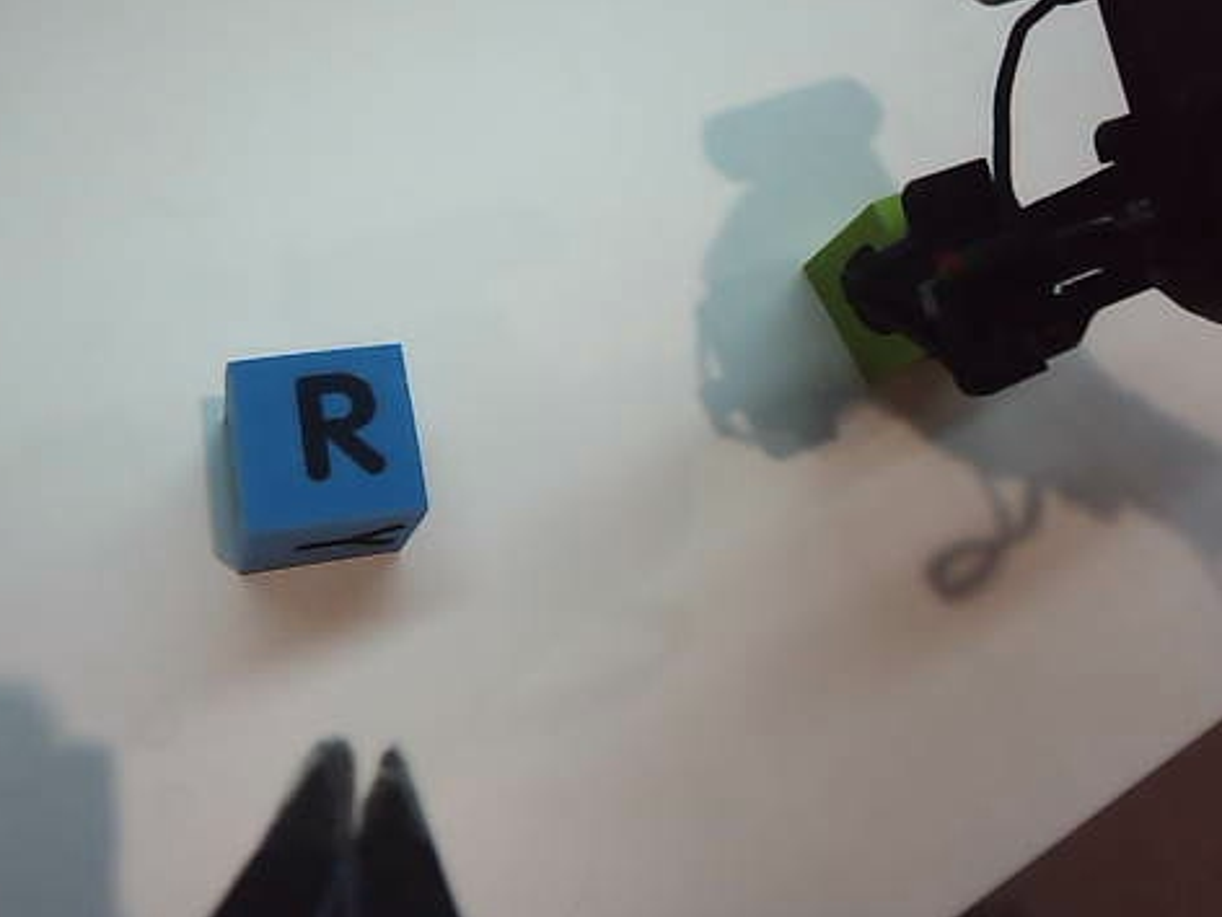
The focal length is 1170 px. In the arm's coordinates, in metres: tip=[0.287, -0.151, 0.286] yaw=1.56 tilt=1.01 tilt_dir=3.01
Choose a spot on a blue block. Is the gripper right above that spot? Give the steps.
Blue block: at (322, 452)
Spot straight below the gripper: (262, 906)
Gap right in the image ~ 0.003 m
Gap up in the image ~ 0.111 m
Image right, in the arm's axes = (cos(yaw), sin(yaw)) = (cos(1.56), sin(1.56)) = (0.011, 1.000)
Image up, in the arm's axes = (-sin(yaw), cos(yaw)) = (-1.000, 0.011)
Move = gap right * image right + gap up * image up = 0.003 * (0.011, 1.000) + 0.111 * (-1.000, 0.011) = (-0.111, 0.004) m
Goal = tip + move = (0.287, -0.151) + (-0.111, 0.004) = (0.176, -0.147) m
Distance to move = sqrt((-0.111)**2 + 0.004**2) = 0.111 m
Lined up (within 0.02 m)? 0.111 >= 0.02, so no
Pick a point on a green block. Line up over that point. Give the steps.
Green block: at (837, 270)
Spot straight below the gripper: (262, 906)
Gap right in the image ~ 0.185 m
Gap up in the image ~ 0.210 m
Image right, in the arm's axes = (cos(yaw), sin(yaw)) = (cos(1.56), sin(1.56)) = (0.011, 1.000)
Image up, in the arm's axes = (-sin(yaw), cos(yaw)) = (-1.000, 0.011)
Move = gap right * image right + gap up * image up = 0.185 * (0.011, 1.000) + 0.210 * (-1.000, 0.011) = (-0.208, 0.187) m
Goal = tip + move = (0.287, -0.151) + (-0.208, 0.187) = (0.079, 0.036) m
Distance to move = sqrt((-0.208)**2 + 0.187**2) = 0.280 m
Lined up before the move (within 0.02 m)? 0.280 >= 0.02, so no
